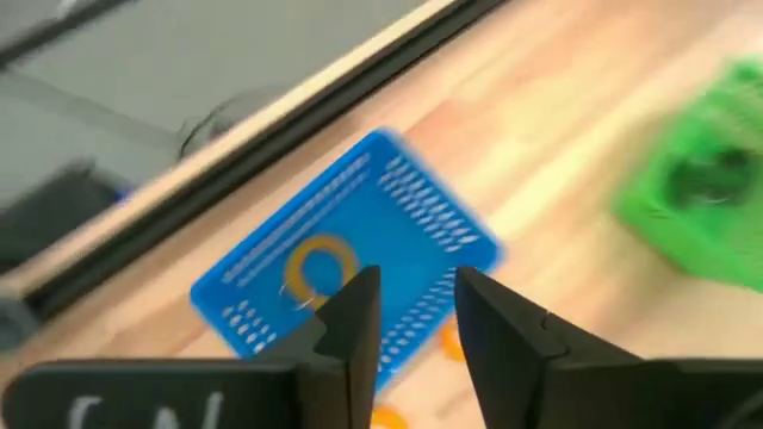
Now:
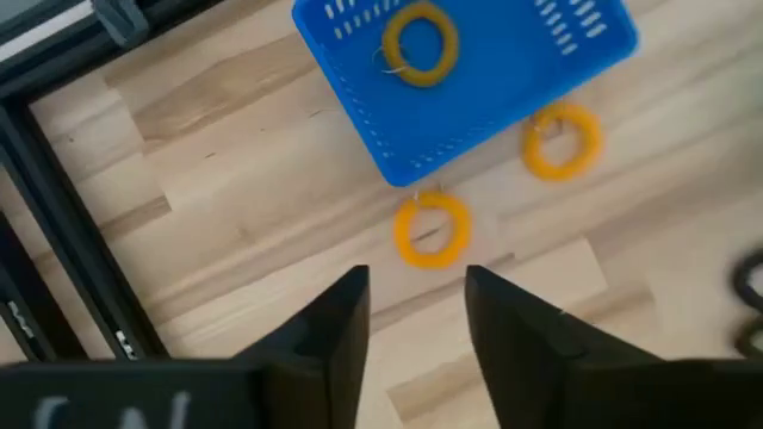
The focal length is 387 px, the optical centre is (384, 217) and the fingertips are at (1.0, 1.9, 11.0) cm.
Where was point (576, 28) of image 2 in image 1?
[453, 235]
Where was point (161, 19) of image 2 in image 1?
[55, 308]
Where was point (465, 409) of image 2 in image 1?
out of view
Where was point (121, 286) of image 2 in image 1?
out of view
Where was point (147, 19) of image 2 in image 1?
[37, 315]
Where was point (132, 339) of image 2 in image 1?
out of view
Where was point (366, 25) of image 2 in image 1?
[264, 271]
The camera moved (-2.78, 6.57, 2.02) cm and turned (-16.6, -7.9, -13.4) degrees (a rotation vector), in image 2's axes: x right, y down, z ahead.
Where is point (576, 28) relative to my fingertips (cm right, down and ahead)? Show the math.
Same point in image 1: (453, 235)
Lens distortion: small
Corrected for the turn = (453, 235) rotated by (16.6, 7.9, 13.4) degrees = (519, 144)
Shift in y = 144 - 28 = 116 px
Pixels from centre = 144 - 217 = -73 px
Depth = (focal length * move down - pixels from centre * move ahead) / shift = (387 * 6.57 - (-73) * 2.02) / 116 = (2542.59 - (-147.46)) / 116 = 2690.05 / 116 = 23.2 cm
Right of the camera: about 11.6 cm
Down from the camera: about -11.5 cm
From the fingertips = (right, down, depth) - fingertips = (11.6, -11.5, 23.2) - (1.0, 1.9, 11.0) = (10.6, -13.4, 12.2) cm
Would closing now pinch that exact spot? no
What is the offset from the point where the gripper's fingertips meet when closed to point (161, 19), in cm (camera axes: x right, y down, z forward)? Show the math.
Same point in image 1: (55, 308)
Lens distortion: small
Corrected for the turn = (55, 308) rotated by (16.6, 7.9, 13.4) degrees = (139, 127)
Shift in y = 127 - 19 = 108 px
Pixels from centre = 127 - 217 = -90 px
Depth = (focal length * move down - pixels from centre * move ahead) / shift = (387 * 6.57 - (-90) * 2.02) / 108 = (2542.59 - (-181.8)) / 108 = 2724.39 / 108 = 25.2 cm
Right of the camera: about -14.7 cm
Down from the camera: about -13.1 cm
From the fingertips = (right, down, depth) - fingertips = (-14.7, -13.1, 25.2) - (1.0, 1.9, 11.0) = (-15.7, -15.0, 14.2) cm
Would closing now pinch that exact spot? no
